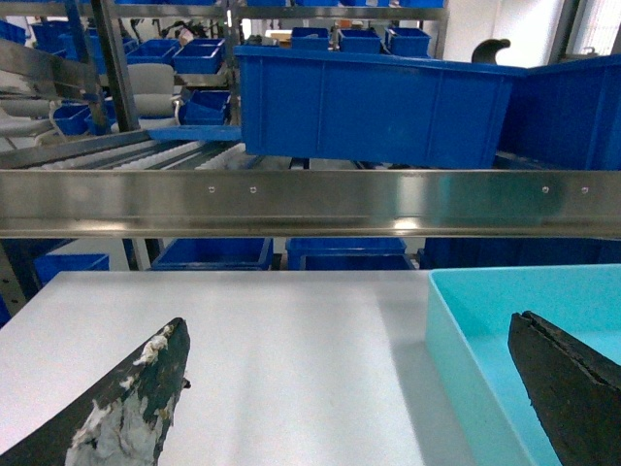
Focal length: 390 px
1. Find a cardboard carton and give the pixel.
I can't see the cardboard carton here.
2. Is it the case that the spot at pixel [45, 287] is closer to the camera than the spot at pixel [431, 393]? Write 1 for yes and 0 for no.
0
